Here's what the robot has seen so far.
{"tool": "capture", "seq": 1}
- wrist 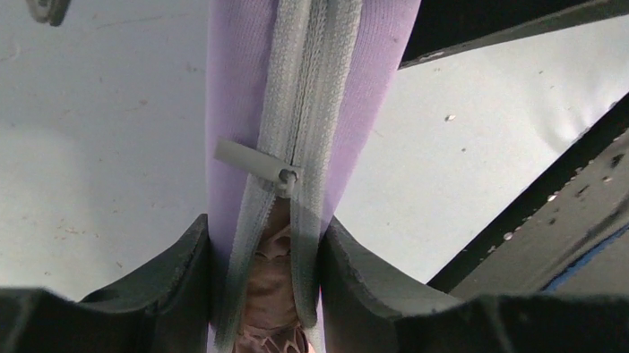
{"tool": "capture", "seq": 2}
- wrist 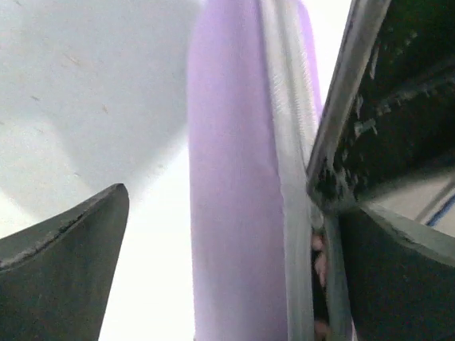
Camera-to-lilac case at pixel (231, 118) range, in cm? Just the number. 13.8
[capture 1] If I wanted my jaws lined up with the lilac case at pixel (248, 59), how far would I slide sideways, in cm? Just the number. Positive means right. -0.4
